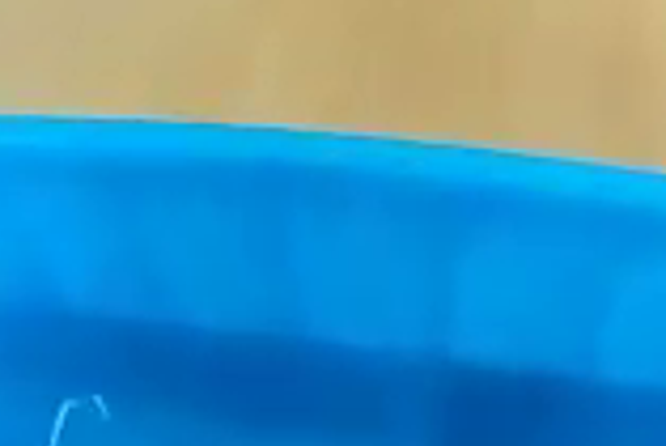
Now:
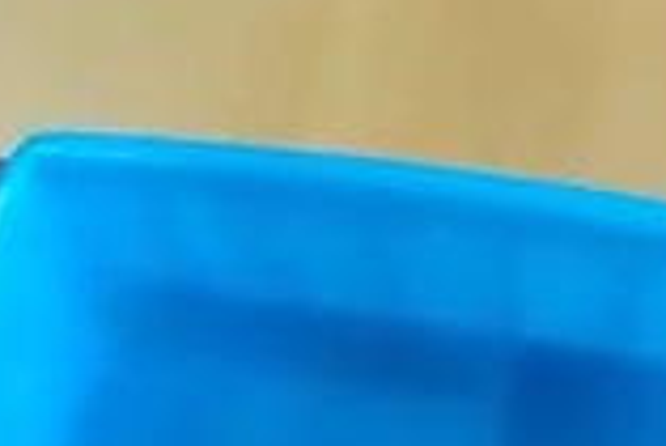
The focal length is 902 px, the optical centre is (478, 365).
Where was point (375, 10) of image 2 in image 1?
[283, 49]
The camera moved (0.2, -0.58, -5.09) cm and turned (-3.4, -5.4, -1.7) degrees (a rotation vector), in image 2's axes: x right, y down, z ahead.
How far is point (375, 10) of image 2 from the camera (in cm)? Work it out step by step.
In image 1: (283, 49)
Lens distortion: too large to triangulate
Estimated depth ≈ 128.6 cm
